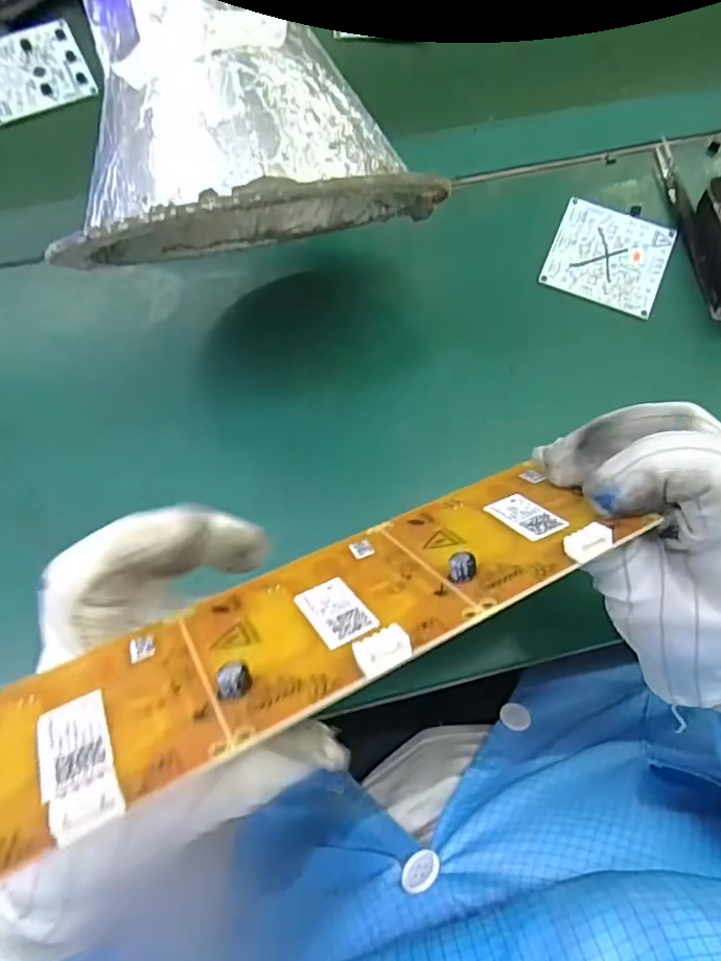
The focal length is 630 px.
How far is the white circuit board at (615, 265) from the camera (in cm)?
39.8
